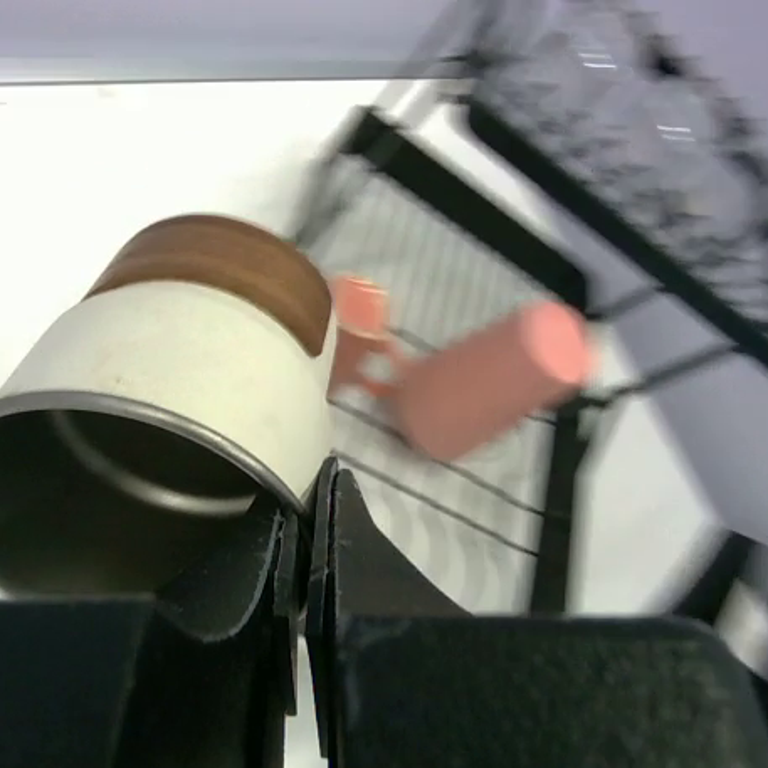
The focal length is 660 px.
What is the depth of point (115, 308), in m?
0.134
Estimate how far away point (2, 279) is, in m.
0.406
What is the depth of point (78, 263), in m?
0.436
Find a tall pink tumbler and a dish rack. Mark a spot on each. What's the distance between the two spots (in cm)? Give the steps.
Tall pink tumbler: pixel (457, 399), depth ≈ 43.4 cm
Dish rack: pixel (394, 217), depth ≈ 59.6 cm
Gap in the image plane ≈ 17.0 cm
Depth gap = 59.6 − 43.4 = 16.2 cm
Distance = √(gap in the image plane² + depth gap²) = √(17.0² + 16.2²) = 23.5 cm
